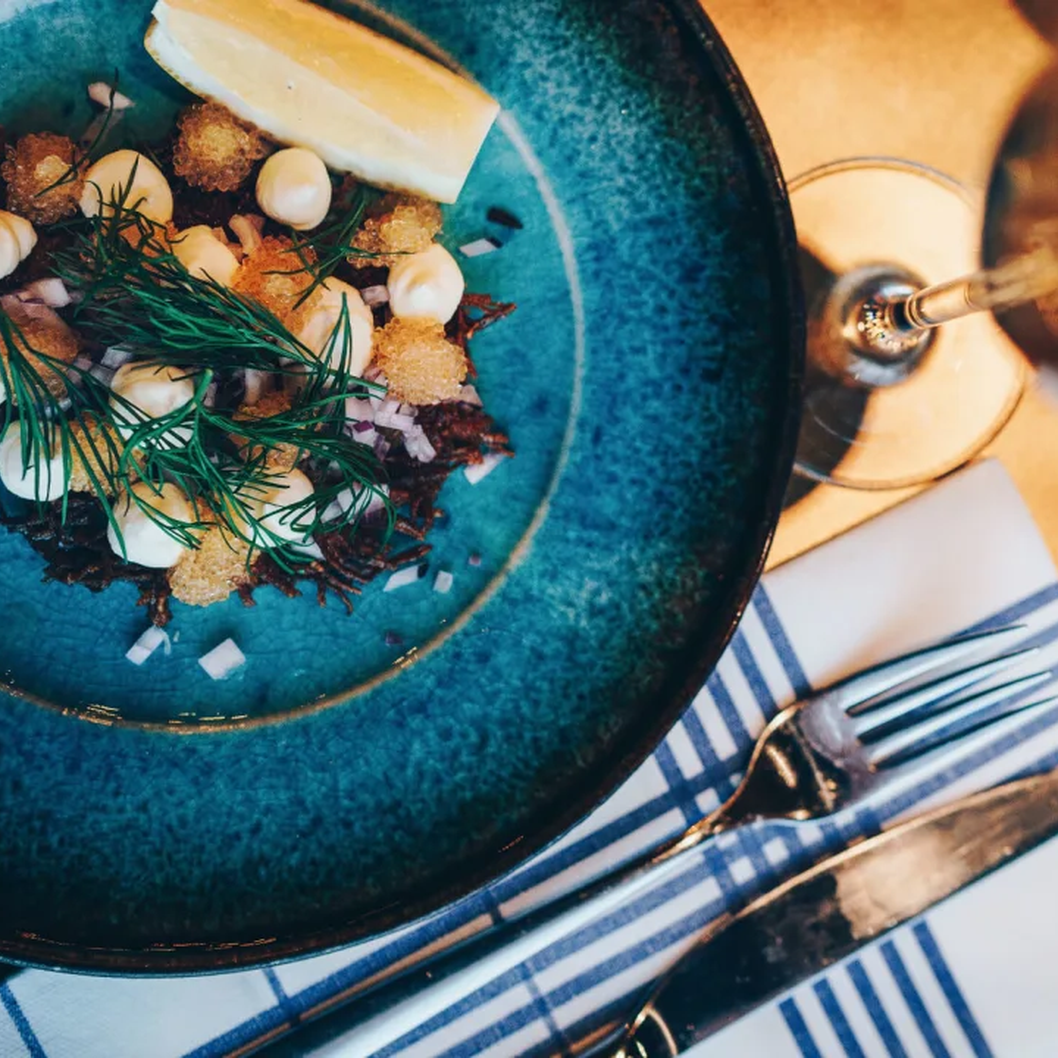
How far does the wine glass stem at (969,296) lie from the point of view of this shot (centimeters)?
25.4
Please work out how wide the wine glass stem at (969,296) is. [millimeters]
7
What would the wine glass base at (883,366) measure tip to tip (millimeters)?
75
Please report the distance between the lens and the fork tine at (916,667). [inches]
11.2
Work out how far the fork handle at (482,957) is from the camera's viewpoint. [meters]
0.278
